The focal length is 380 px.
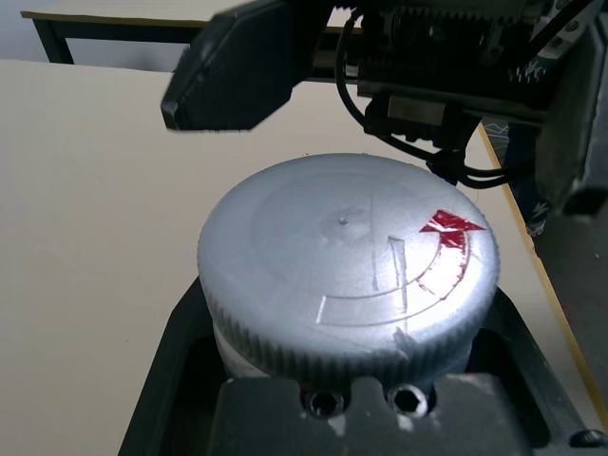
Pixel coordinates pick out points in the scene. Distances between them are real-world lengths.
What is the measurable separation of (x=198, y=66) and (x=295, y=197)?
44 mm

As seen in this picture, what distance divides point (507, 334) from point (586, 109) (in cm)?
5.2

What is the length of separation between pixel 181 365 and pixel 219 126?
0.07m

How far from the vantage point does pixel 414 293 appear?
2.55 inches

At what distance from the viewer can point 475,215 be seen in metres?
0.08

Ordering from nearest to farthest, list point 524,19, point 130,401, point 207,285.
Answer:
1. point 207,285
2. point 524,19
3. point 130,401

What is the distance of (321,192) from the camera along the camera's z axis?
0.08 m

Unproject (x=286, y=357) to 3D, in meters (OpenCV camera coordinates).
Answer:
(-0.003, 0.021, 0.061)

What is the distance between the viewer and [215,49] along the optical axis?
97mm

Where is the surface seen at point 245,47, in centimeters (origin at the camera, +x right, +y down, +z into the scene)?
(-1.7, -5.2, 10.6)

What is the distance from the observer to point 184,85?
0.09m

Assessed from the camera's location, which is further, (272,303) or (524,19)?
(524,19)

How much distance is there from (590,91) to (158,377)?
110mm

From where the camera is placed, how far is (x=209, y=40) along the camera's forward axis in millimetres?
97

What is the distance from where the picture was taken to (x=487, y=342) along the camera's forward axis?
8.2 cm

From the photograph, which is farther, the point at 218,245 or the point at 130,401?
the point at 130,401

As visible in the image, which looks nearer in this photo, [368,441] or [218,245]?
[368,441]

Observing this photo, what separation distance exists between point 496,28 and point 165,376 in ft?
0.44

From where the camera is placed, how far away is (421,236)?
74 millimetres

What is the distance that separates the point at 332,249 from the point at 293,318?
1.6 cm

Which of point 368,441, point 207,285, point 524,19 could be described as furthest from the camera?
point 524,19

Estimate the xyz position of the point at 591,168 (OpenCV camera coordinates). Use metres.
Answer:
(0.054, -0.012, 0.070)

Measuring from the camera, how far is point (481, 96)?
0.12 meters
